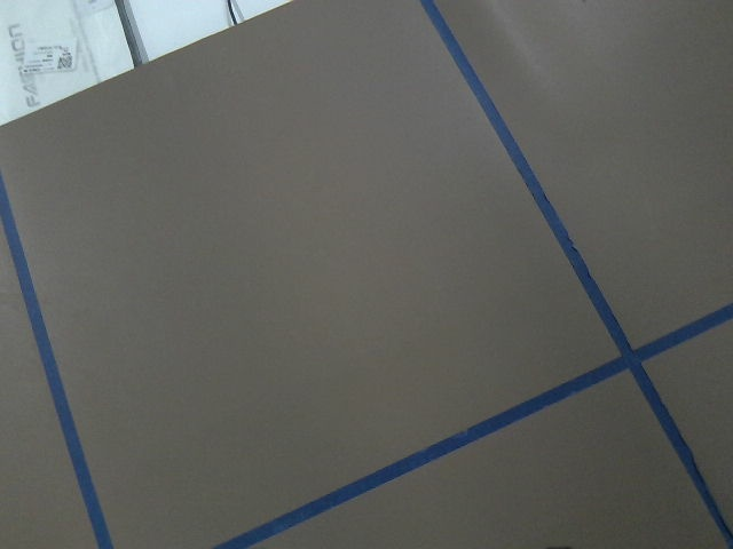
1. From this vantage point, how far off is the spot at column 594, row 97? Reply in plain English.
Somewhere near 43.9 cm.
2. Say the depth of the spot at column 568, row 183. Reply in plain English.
Maybe 42.3 cm.
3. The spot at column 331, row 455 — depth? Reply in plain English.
Its depth is about 38.6 cm.
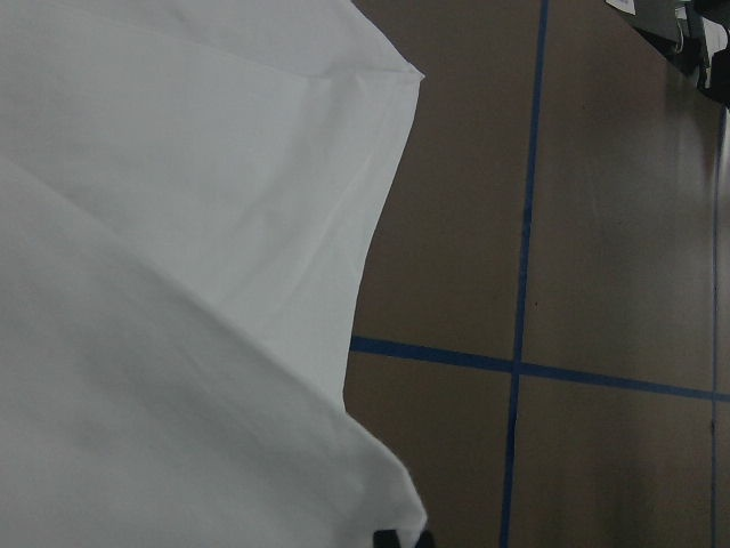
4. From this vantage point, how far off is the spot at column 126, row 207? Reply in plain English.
Somewhere near 26.0 cm.
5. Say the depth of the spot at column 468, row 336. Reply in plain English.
Maybe 40.5 cm.
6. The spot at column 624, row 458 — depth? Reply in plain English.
Its depth is about 52.9 cm.
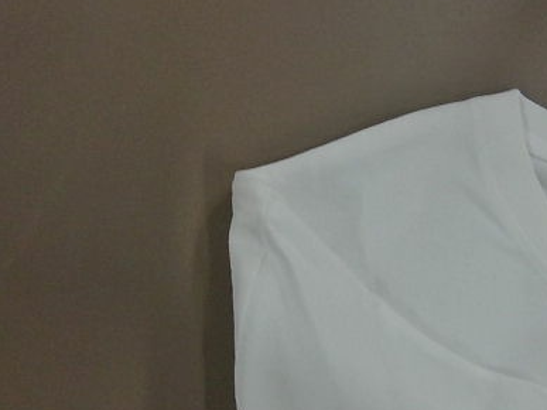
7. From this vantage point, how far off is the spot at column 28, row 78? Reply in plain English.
Somewhere near 29.5 cm.
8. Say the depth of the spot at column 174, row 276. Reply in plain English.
Maybe 27.7 cm.
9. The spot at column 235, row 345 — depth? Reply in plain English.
Its depth is about 26.3 cm.
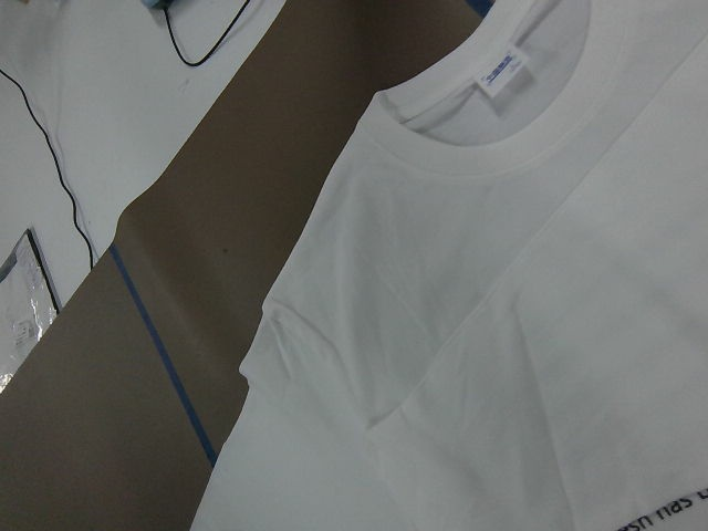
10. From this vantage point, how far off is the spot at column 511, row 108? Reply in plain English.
Somewhere near 32.6 cm.
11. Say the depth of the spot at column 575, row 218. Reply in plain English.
Maybe 30.2 cm.
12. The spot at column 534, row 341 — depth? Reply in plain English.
Its depth is about 31.0 cm.
